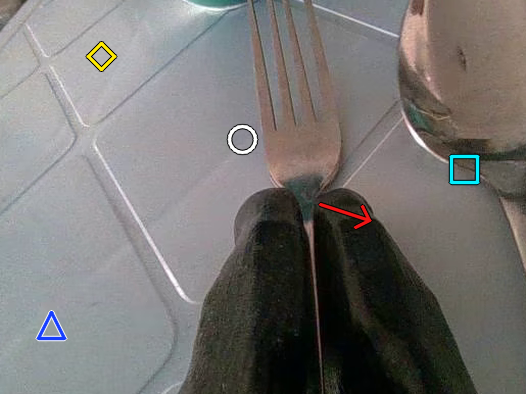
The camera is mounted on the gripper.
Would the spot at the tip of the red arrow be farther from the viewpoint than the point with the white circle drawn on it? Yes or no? No
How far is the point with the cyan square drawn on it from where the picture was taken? 10.0cm
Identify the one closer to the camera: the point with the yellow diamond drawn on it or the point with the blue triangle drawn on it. The point with the blue triangle drawn on it
